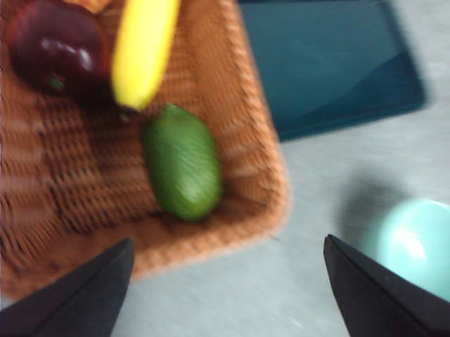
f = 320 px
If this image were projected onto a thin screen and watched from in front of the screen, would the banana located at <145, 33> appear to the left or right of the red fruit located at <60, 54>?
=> right
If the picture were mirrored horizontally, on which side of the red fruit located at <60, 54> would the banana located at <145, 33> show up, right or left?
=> left
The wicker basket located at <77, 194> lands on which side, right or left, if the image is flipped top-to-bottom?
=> left
